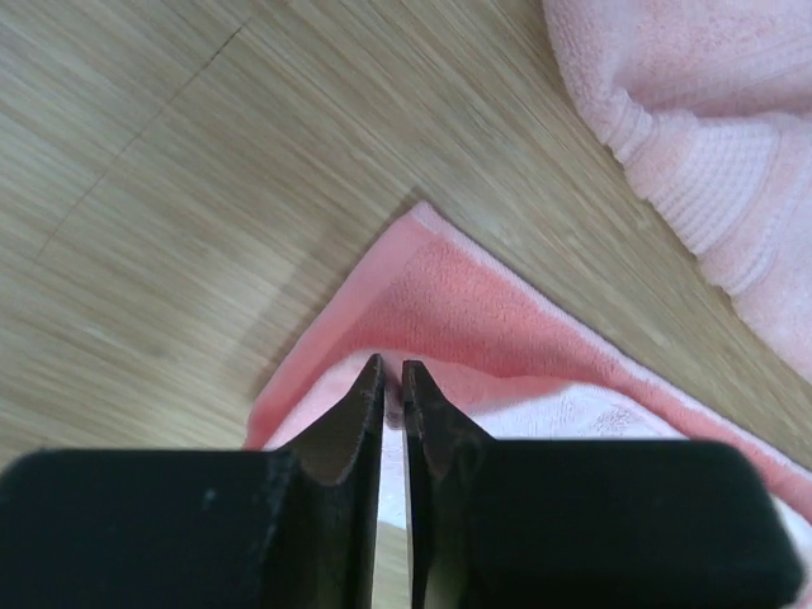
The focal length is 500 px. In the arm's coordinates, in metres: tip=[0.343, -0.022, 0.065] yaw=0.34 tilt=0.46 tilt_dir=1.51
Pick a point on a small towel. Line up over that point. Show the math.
Small towel: at (694, 88)
Spot straight below the gripper: (373, 301)
Offset right in the picture ≈ 0.105 m
Offset up in the picture ≈ 0.076 m
Picture right, in the arm's axes = (cos(yaw), sin(yaw)) = (cos(0.34), sin(0.34)) = (0.943, 0.333)
Picture up, in the arm's axes = (-sin(yaw), cos(yaw)) = (-0.333, 0.943)
Move = offset right × picture right + offset up × picture up = 0.105 × (0.943, 0.333) + 0.076 × (-0.333, 0.943) = (0.074, 0.107) m
Target = tip + move = (0.343, -0.022) + (0.074, 0.107) = (0.417, 0.085) m
Distance to move = √(0.074² + 0.107²) = 0.130 m
Lined up to begin with (within 0.02 m)? 0.130 ≥ 0.02, so no
